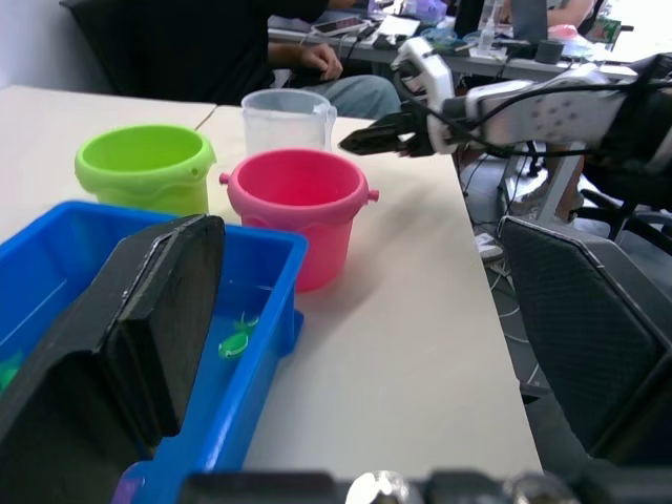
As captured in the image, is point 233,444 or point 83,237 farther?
point 83,237

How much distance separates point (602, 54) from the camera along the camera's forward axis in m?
1.166

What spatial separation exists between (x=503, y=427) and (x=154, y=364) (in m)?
0.271

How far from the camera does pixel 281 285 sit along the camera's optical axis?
0.249 m

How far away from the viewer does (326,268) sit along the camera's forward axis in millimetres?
348

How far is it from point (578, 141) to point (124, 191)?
40.7cm

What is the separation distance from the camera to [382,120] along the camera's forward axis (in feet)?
1.547

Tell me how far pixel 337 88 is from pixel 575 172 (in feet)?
2.894

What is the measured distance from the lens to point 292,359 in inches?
11.73

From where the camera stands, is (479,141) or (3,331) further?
(479,141)

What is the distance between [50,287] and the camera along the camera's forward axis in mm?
302

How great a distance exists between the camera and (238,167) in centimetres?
33.9

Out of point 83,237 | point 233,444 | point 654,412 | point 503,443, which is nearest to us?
point 654,412

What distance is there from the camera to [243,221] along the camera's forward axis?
324mm

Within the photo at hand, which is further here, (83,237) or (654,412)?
(83,237)

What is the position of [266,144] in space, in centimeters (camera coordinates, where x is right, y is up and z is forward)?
(-7.6, 11.3, 44.3)

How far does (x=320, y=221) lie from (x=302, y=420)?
0.138 meters

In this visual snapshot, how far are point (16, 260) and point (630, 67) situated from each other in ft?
1.670

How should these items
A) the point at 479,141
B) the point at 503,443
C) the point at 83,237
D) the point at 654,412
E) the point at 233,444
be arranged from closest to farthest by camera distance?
the point at 654,412
the point at 233,444
the point at 503,443
the point at 83,237
the point at 479,141

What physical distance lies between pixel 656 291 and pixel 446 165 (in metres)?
0.513

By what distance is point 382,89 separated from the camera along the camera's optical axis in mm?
1106

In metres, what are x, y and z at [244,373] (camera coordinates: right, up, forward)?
(-0.046, -0.061, 0.204)

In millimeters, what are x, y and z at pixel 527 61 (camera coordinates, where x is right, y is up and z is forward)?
(516, 509, 1105)
